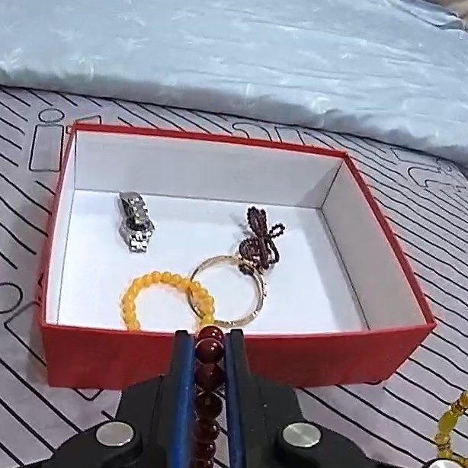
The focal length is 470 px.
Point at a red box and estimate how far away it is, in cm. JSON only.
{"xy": [291, 359], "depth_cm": 25.1}
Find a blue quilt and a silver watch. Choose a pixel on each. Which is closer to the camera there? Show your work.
Blue quilt: pixel (208, 32), depth ≈ 61.9 cm
Silver watch: pixel (136, 222), depth ≈ 34.6 cm
Compare the depths: 34.6 < 61.9
Closer to the camera: silver watch
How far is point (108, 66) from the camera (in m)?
0.478
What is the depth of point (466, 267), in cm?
40.9
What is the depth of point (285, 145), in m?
0.376
